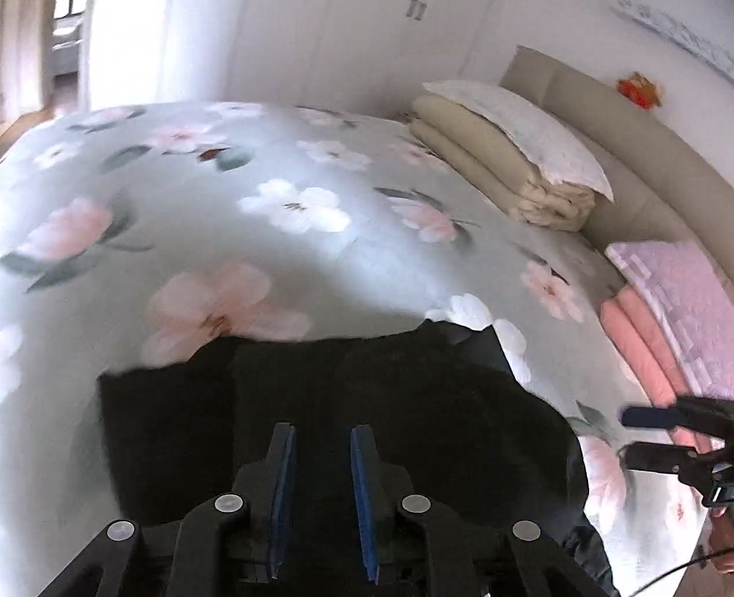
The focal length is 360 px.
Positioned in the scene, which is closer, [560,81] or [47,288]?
[47,288]

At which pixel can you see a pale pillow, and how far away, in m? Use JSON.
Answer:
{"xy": [520, 141], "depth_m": 0.963}

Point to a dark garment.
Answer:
(392, 408)

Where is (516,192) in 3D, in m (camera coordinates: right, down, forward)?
(0.457, -0.328, 0.997)

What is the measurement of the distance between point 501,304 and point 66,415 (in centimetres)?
71.6

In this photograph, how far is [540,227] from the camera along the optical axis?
1096 mm

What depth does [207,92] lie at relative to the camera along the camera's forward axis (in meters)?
1.568

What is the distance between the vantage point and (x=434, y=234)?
0.766m

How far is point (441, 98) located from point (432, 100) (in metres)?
0.038

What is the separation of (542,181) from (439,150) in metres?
0.422

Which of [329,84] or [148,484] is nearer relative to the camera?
[148,484]

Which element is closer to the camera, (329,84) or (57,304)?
(57,304)

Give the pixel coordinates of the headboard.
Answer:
(642, 135)

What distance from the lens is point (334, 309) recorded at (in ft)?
1.650

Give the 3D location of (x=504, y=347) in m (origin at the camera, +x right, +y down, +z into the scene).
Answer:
(0.239, 0.078, 0.588)

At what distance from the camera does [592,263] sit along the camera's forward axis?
1086mm

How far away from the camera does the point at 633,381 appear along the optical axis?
71.0cm

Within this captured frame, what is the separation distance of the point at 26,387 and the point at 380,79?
7.088 ft

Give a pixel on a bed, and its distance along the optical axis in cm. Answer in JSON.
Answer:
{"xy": [229, 216], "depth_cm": 56.9}

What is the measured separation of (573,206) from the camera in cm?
112.1

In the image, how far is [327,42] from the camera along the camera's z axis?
1.595 metres
